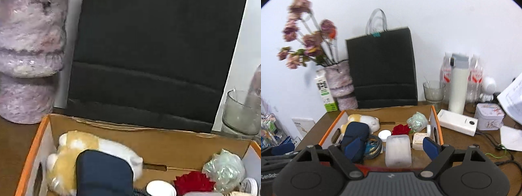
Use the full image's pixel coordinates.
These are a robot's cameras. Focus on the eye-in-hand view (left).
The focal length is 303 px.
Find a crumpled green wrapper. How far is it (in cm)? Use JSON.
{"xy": [224, 167], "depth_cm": 42.1}
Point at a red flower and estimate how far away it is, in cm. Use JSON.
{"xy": [194, 181], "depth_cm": 40.4}
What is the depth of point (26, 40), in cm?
43.9
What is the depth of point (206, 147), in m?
0.457
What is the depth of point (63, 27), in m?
0.481
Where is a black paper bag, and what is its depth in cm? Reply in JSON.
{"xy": [157, 39], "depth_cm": 45.6}
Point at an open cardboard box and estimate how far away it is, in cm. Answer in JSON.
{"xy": [40, 153], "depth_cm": 36.3}
